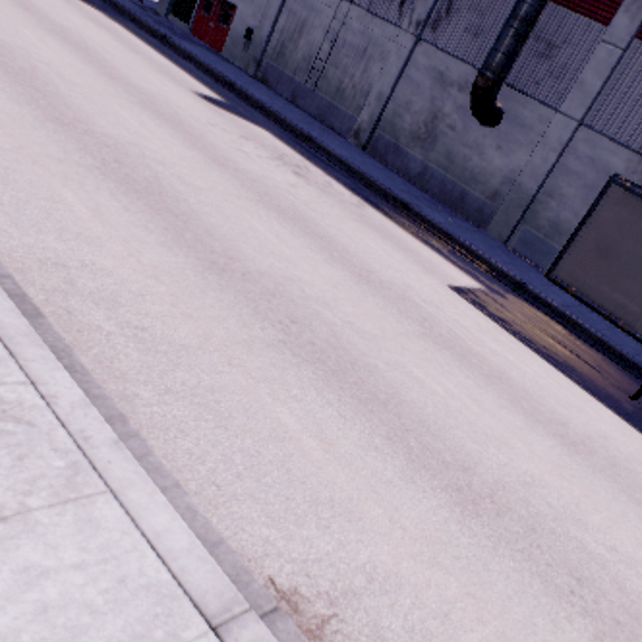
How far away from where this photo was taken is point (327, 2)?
2902 cm

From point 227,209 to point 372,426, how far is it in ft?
20.7

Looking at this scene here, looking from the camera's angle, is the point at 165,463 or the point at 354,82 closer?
the point at 165,463

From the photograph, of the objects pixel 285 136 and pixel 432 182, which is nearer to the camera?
pixel 285 136

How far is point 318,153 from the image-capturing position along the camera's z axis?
22842 millimetres

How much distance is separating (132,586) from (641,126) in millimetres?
22123

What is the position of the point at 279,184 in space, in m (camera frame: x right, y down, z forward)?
(-0.97, -3.34, 15.93)

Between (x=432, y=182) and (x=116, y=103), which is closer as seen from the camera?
(x=116, y=103)

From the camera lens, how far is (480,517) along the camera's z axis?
665 cm

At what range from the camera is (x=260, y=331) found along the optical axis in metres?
8.25

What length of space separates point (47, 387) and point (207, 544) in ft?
5.84

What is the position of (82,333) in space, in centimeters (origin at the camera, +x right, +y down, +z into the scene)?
(-236, 16, 642)

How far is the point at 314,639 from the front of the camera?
4308 mm

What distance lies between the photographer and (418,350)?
33.7 ft

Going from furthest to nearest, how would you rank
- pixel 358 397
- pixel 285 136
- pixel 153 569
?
pixel 285 136
pixel 358 397
pixel 153 569

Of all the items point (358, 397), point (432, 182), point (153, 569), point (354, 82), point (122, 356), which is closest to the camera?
point (153, 569)

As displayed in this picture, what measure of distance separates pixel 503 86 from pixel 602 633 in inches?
862

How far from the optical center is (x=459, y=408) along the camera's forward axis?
8.96 m

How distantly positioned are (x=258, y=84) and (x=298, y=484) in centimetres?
2740

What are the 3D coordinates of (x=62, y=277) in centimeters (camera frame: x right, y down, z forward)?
(-285, -45, 723)

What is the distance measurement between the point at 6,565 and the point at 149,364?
9.96ft

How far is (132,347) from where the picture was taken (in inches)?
260

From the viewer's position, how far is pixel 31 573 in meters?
3.60
